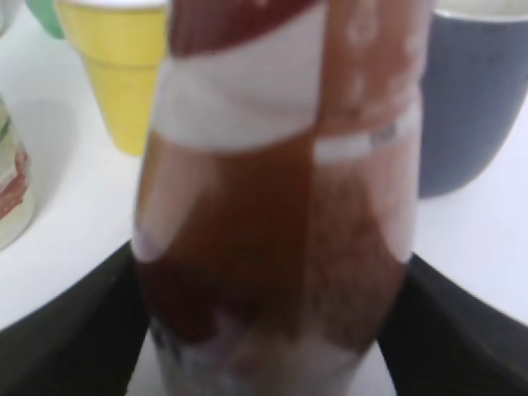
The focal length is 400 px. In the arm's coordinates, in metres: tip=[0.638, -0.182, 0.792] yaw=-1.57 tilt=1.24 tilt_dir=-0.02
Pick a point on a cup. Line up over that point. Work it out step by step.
Cup: pixel (118, 35)
Spot straight below the gripper: (256, 316)
Gap right in the image ≈ -0.053 m
Gap up in the image ≈ 0.072 m
Image right, in the arm's axes = (cos(yaw), sin(yaw)) = (cos(-1.57), sin(-1.57)) = (0.001, -1.000)
Image up, in the arm's axes = (-sin(yaw), cos(yaw)) = (1.000, 0.001)
Move = gap right × image right + gap up × image up = -0.053 × (0.001, -1.000) + 0.072 × (1.000, 0.001) = (0.072, 0.053) m
Target = tip + move = (0.638, -0.182) + (0.072, 0.053) = (0.710, -0.129) m
Distance to move = √(0.072² + 0.053²) = 0.089 m
Lined up to begin with (within 0.02 m)? 0.089 ≥ 0.02, so no
